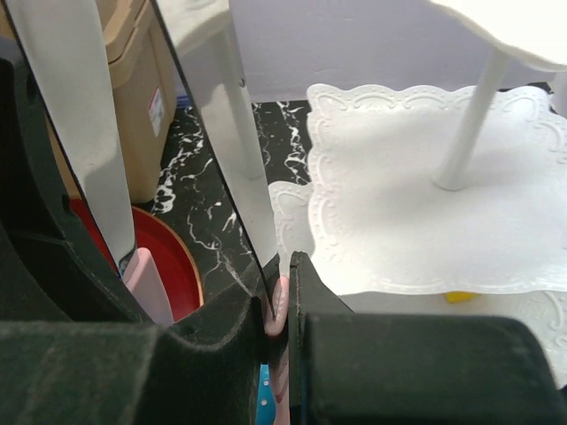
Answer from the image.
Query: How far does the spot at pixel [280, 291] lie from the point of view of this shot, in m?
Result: ~0.114 meters.
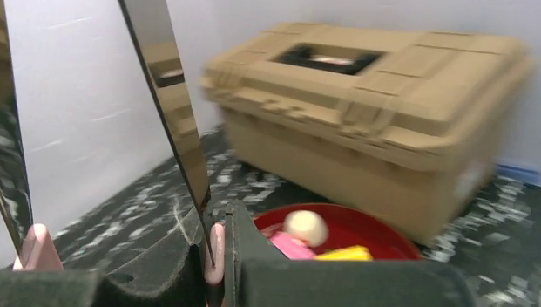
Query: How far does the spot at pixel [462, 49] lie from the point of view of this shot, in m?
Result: ~0.490 meters.
